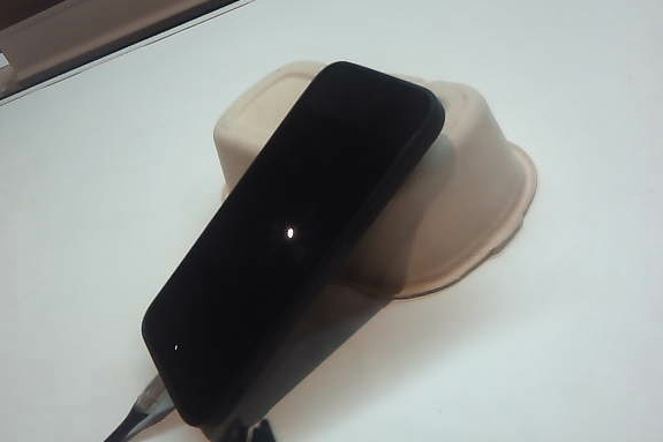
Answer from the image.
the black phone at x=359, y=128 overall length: 0.160 m
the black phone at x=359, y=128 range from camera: 0.217 m
